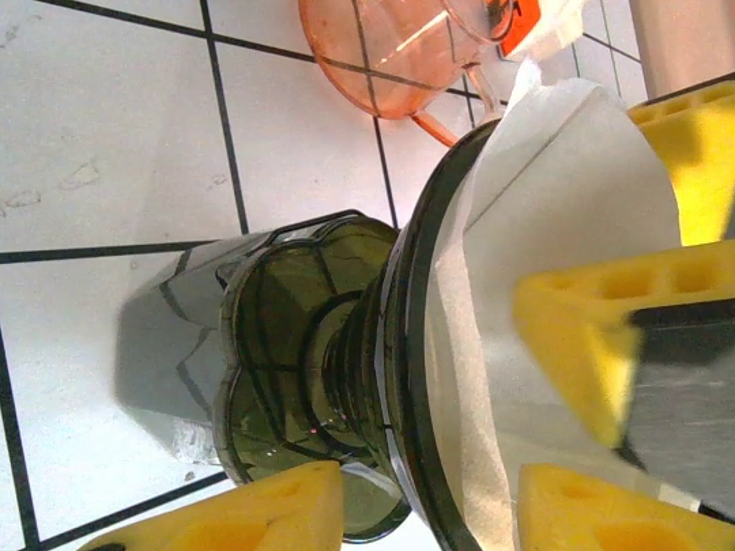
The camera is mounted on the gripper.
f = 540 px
**Once the picture is rotated 180 degrees, which would have the larger top-origin y pixel value, the orange funnel seen at 377,30 or the paper filter seen at 561,166?
(1) the paper filter
(2) the orange funnel**
2

**Suppose the paper filter seen at 561,166 gets bumped rightward in the photo. Does that move it toward the centre?
(1) no
(2) yes**
1

**For the orange funnel seen at 377,30 to have a smaller x coordinate than the paper filter seen at 561,166, which way must the x-axis increase across the image: right or left?
(1) right
(2) left**
1

